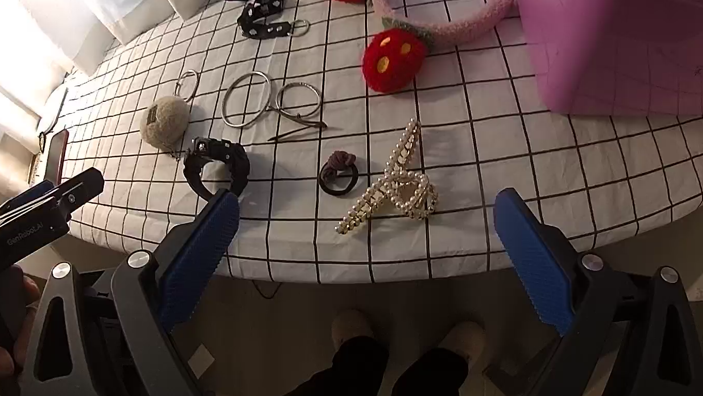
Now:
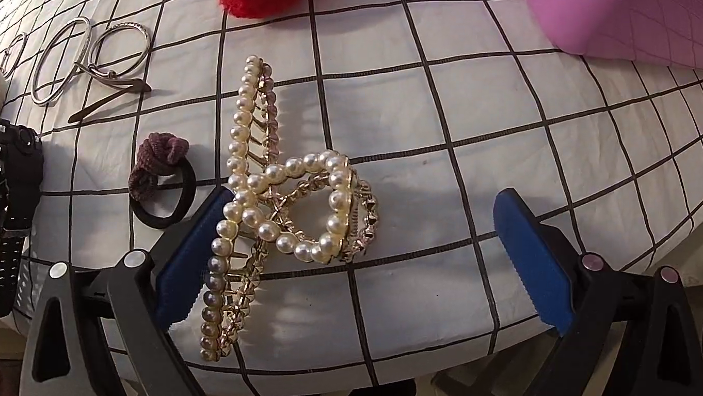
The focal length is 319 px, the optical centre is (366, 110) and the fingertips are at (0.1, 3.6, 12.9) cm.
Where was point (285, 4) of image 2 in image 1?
[402, 86]
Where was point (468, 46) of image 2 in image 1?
[496, 110]
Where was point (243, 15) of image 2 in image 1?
[380, 92]
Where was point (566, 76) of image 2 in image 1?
[552, 127]
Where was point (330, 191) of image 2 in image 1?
[416, 187]
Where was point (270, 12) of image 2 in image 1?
[394, 90]
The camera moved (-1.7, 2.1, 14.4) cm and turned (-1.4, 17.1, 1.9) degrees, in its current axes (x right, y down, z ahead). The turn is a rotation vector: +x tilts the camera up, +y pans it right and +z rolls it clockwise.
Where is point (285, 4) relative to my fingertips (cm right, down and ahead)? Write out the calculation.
Match in image 1: (402, 86)
Lens distortion: too large to triangulate
Estimated depth ≈ 13.8 cm
Right of the camera ≈ -3.7 cm
Down from the camera ≈ -4.9 cm
Offset = (right, down, depth) − fingertips = (-3.7, -4.9, 13.8) − (0.1, 3.6, 12.9) = (-3.8, -8.5, 0.9) cm
Between the fingers? no
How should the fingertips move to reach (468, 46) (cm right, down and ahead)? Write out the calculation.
Match in image 1: (496, 110)
Lens distortion: too large to triangulate
Estimated depth ≈ 14.3 cm
Right of the camera ≈ 4.8 cm
Down from the camera ≈ -3.0 cm
Offset = (right, down, depth) − fingertips = (4.8, -3.0, 14.3) − (0.1, 3.6, 12.9) = (4.7, -6.6, 1.4) cm
Between the fingers? no
